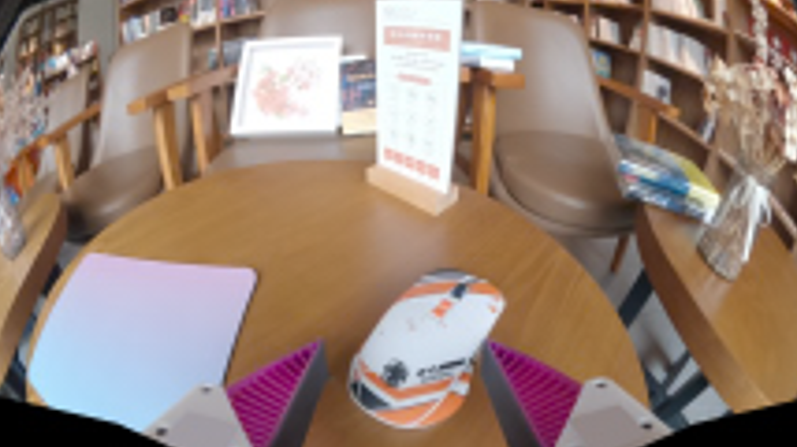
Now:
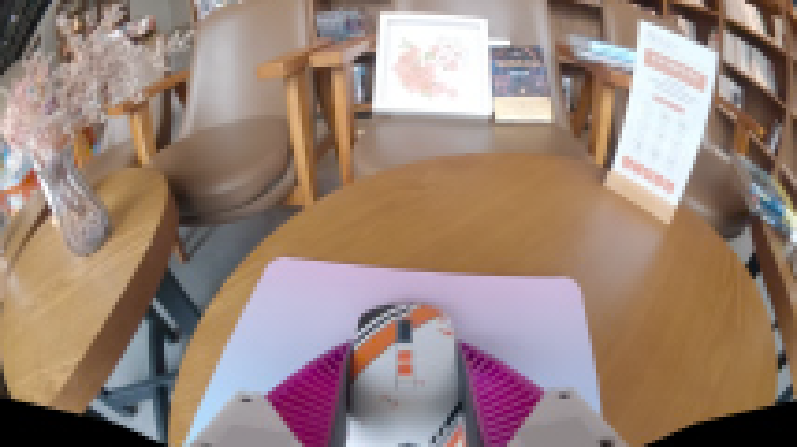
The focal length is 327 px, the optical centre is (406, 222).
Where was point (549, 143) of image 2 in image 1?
hidden
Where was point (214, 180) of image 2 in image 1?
[101, 203]
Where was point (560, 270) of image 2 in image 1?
[253, 262]
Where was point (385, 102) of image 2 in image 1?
[243, 126]
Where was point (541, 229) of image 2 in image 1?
[261, 226]
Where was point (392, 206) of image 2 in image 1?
[164, 215]
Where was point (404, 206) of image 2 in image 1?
[171, 214]
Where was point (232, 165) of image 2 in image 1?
[116, 190]
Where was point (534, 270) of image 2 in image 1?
[229, 262]
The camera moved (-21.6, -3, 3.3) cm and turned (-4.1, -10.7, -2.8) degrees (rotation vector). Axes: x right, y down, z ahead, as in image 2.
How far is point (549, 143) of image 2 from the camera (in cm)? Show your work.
In image 1: hidden, so can't triangulate
Estimated depth ≈ 65.0 cm
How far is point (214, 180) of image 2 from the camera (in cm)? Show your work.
In image 1: (101, 203)
Lens distortion: too large to triangulate
Estimated depth ≈ 58.9 cm
